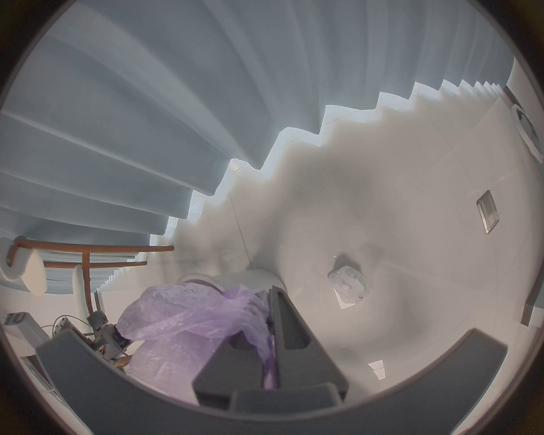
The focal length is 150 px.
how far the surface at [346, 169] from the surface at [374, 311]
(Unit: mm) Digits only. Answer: 403
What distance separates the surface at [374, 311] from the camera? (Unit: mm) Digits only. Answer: 298
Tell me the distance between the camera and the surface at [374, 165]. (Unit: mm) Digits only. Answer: 353
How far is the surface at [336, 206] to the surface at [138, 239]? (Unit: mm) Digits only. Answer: 902
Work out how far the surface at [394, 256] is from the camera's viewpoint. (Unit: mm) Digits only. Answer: 304
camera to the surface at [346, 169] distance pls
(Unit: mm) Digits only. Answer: 385
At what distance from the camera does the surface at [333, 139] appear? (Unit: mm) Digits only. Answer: 410
